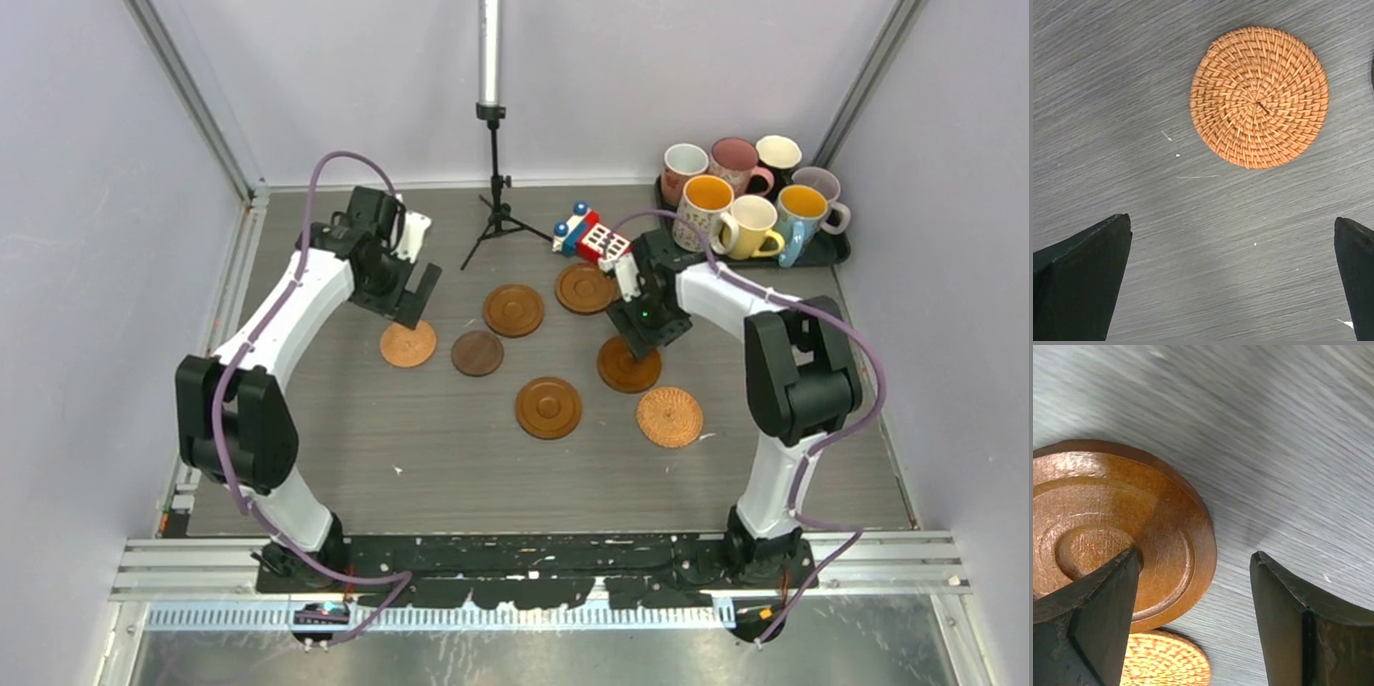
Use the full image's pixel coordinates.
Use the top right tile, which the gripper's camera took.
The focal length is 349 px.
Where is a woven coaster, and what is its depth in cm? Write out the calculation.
Position in the image: (1259, 97)
Edges: (1228, 161), (1290, 35)
Size in pixels = √((1290 − 1228)² + (161 − 35)²) = 140 px
Real size ≈ 9.8 cm
Distance = focal length × real size / size in pixels = 349 × 9.8 / 140 = 24.4 cm
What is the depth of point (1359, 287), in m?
0.119
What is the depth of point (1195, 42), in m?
0.238
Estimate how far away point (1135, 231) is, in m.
0.315
